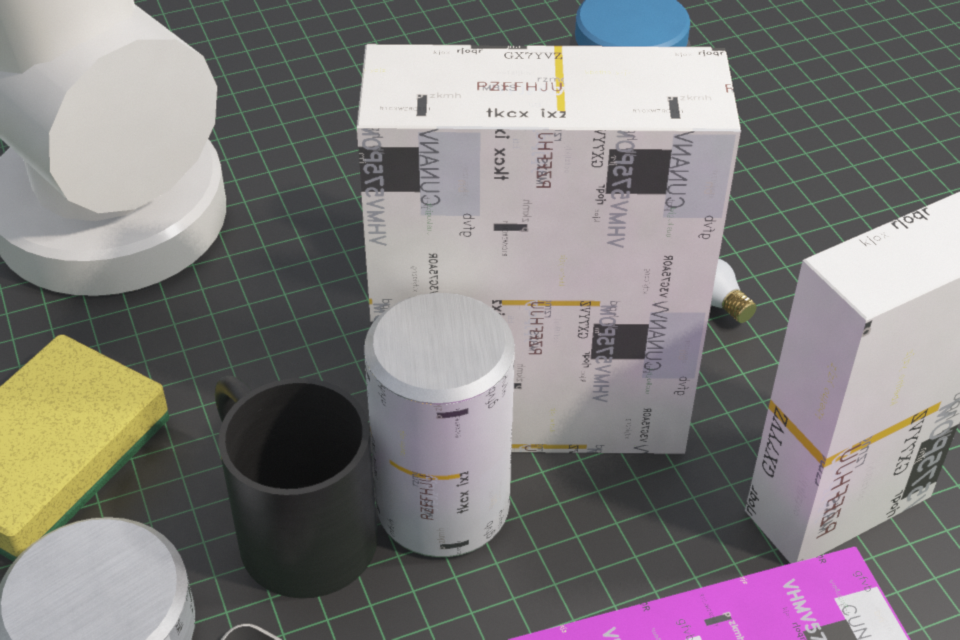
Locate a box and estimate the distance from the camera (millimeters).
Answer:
(558, 219), 626 millimeters

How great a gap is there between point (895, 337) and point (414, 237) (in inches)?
8.21

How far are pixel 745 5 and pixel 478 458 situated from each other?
1.675 feet

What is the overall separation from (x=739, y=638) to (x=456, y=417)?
15.8 centimetres

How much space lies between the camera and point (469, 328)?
63.6 centimetres

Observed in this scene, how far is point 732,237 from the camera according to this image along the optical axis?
0.857 meters

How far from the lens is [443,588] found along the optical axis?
2.250 ft

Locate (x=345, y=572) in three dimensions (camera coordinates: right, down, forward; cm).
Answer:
(-6.3, 11.9, 67.8)

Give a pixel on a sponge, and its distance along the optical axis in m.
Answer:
[67, 436], 0.715 m

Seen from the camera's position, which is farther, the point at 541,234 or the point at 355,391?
the point at 355,391

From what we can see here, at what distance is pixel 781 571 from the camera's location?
2.151 feet

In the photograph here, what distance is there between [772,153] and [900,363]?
0.326m

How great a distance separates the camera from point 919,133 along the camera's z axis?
0.925m

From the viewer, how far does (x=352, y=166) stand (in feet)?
2.952

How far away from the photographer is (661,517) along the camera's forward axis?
2.346ft

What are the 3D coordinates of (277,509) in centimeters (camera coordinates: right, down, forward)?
(-8.9, 8.3, 63.1)

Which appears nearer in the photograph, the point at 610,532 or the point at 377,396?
the point at 377,396

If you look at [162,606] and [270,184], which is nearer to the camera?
[162,606]

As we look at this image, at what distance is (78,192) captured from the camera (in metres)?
0.758
